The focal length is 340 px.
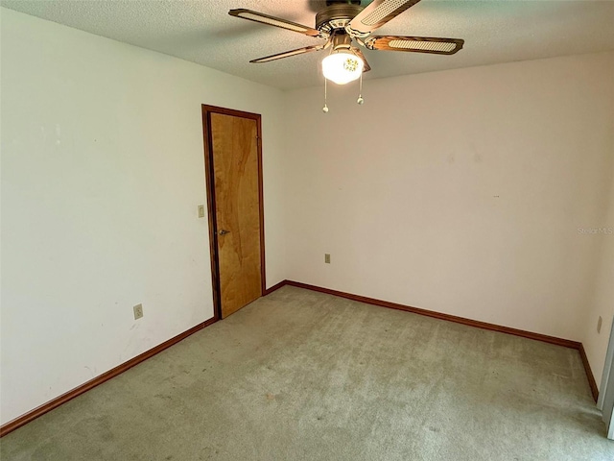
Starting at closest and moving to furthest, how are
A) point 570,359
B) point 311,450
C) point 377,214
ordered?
point 311,450 → point 570,359 → point 377,214

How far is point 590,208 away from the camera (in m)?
2.57

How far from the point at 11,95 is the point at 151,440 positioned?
6.65 feet

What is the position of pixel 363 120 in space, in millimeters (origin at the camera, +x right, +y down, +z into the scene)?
(561, -1098, 3375)

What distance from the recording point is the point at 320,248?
154 inches

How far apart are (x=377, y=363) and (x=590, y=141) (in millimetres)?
2304

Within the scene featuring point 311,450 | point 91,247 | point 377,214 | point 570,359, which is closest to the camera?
point 311,450

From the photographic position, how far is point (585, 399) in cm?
220

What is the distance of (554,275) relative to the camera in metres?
2.77

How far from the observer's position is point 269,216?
386cm

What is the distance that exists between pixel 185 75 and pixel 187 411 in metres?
2.46

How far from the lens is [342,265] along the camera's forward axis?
3811 mm

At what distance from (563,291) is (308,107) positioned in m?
2.93

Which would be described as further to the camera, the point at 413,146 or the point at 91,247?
the point at 413,146

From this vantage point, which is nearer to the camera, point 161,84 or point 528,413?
point 528,413

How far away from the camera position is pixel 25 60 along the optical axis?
1.85 m

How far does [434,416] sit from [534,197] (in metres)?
1.90

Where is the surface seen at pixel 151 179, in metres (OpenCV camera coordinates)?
(-1.19, -0.39, 2.57)

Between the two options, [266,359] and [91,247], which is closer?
[91,247]

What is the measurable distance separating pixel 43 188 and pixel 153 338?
53.9 inches

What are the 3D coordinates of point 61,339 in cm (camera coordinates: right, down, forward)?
(-155, 69, 214)

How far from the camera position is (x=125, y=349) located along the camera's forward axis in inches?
99.1

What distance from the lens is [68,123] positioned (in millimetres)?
2059
